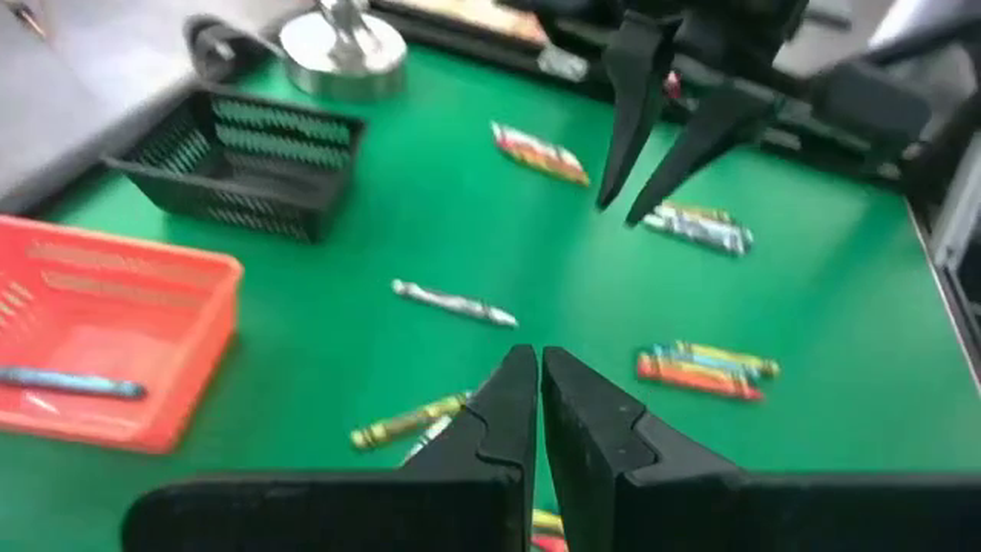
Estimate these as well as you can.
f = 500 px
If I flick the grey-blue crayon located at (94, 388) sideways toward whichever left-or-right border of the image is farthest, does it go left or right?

Right

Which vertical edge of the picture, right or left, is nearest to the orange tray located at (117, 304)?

Left

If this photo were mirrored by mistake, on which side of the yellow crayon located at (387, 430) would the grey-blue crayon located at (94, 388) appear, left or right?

Right

